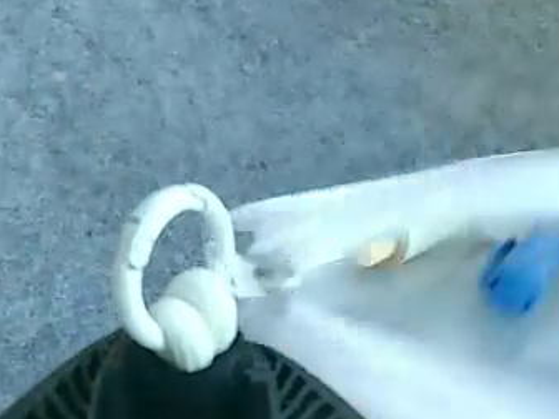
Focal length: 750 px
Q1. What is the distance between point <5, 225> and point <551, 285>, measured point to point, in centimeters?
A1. 20.1 cm

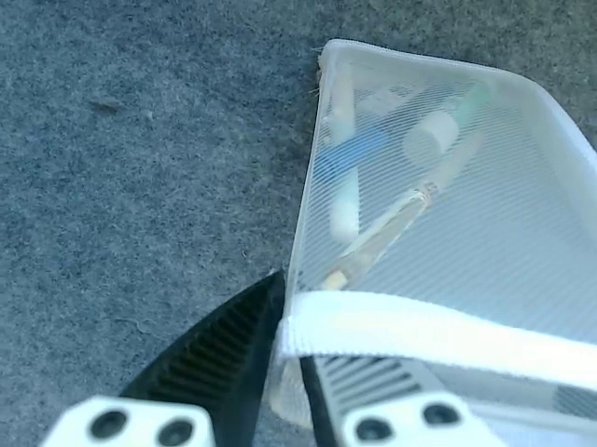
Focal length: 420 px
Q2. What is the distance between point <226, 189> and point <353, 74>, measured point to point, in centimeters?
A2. 10.3 cm

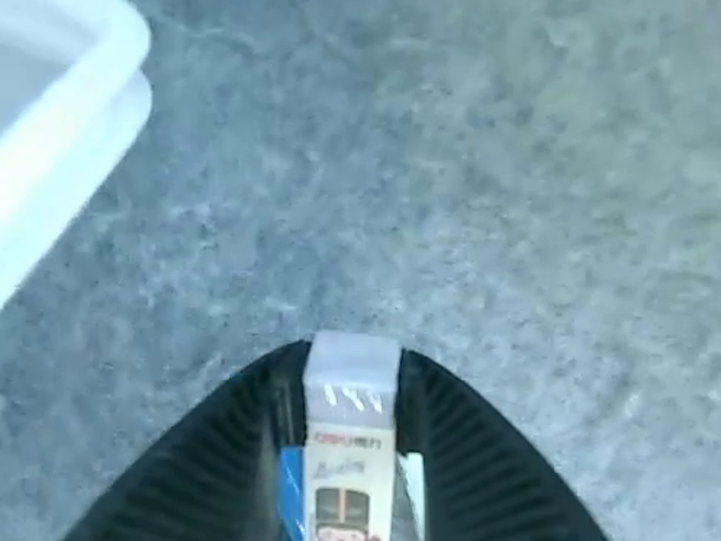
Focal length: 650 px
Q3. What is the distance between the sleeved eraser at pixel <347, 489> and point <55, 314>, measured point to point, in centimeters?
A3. 10.3 cm

